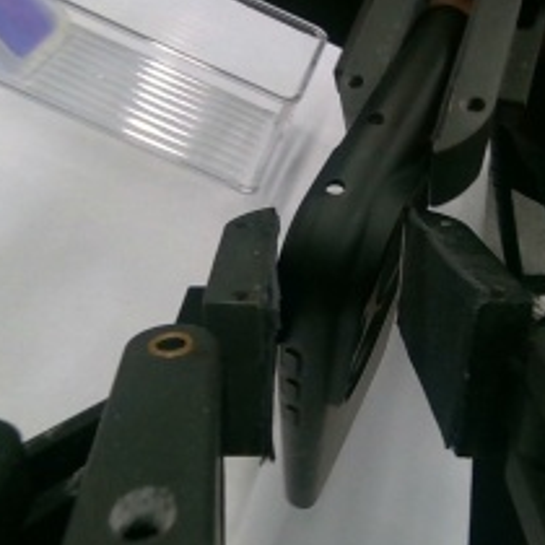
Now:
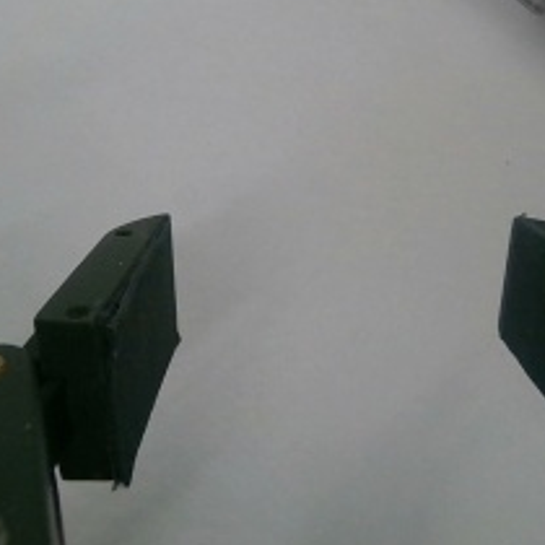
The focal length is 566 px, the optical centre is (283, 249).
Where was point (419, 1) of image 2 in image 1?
[127, 244]
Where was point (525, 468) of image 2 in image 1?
out of view
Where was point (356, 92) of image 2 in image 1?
[79, 401]
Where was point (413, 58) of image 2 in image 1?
[134, 320]
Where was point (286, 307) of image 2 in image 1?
out of view
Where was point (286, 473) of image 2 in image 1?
out of view
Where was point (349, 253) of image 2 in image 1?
out of view
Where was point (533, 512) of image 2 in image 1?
out of view
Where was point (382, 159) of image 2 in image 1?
hidden
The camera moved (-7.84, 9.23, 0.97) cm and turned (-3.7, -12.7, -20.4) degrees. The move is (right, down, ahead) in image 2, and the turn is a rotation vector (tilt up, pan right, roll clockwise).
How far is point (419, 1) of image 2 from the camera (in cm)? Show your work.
In image 1: (127, 244)
Lens distortion: small
Without the rotation = (127, 244) rotated by (3.7, 12.7, 20.4) degrees = (271, 178)
Parallax in y = 178 - 1 = 177 px
Pixels from centre = 178 - 249 = -71 px
Depth = (focal length * move down - pixels from centre * move ahead) / parallax = (566 * 9.23 - (-71) * 0.97) / 177 = (5224.18 - (-68.87)) / 177 = 5293.05 / 177 = 29.9 cm
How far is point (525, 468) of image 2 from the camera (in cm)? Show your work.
In image 1: out of view, so can't triangulate
Depth ≈ 18.9 cm
